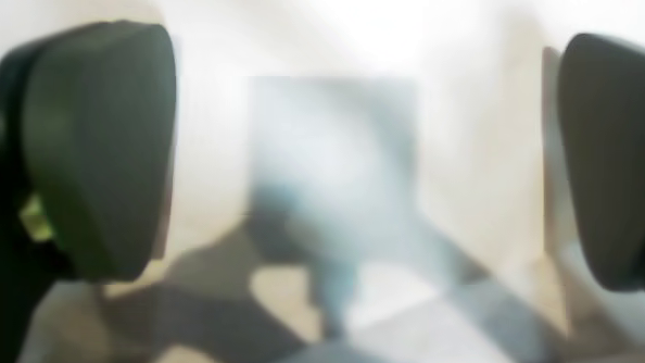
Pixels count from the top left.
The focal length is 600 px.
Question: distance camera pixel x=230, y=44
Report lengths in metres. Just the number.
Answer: 0.119

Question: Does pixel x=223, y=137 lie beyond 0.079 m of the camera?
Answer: Yes

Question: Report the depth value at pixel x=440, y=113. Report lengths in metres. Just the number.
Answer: 0.122

